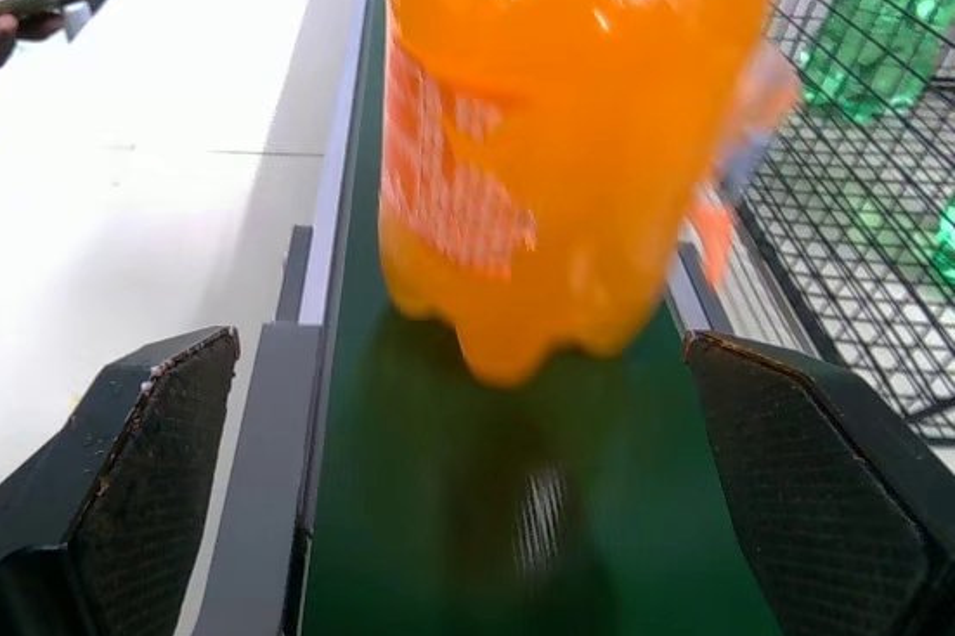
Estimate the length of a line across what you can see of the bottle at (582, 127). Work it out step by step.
True span ≈ 5.7 cm
Endpoints: (386, 119), (720, 134)
Apparent span = √((720 − 386)² + (134 − 119)²) = 334 px
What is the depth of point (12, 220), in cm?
32.4
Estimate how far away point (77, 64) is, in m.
0.459
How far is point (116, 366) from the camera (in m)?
0.076
